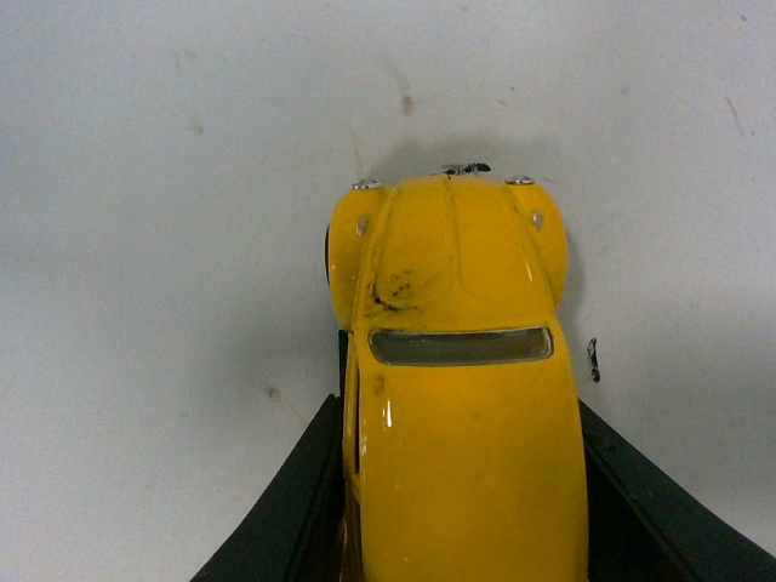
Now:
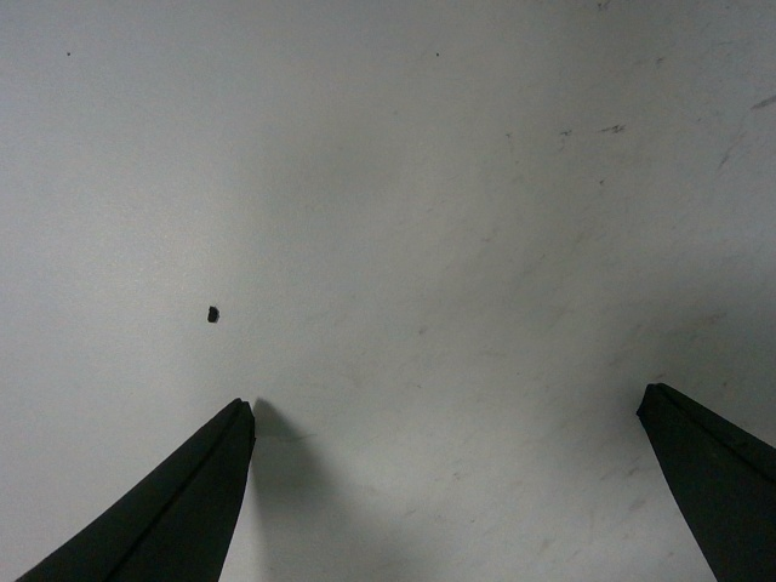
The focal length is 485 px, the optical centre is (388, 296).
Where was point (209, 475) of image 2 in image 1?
on the gripper
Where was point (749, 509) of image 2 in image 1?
on the gripper
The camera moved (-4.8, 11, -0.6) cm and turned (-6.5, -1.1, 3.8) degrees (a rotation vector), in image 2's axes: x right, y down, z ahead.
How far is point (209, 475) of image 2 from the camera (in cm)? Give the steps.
In image 1: it moves with the camera, so can't triangulate
Estimated depth: about 8.1 cm
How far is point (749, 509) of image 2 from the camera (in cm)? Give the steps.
In image 1: it moves with the camera, so can't triangulate
Estimated depth: about 7.3 cm
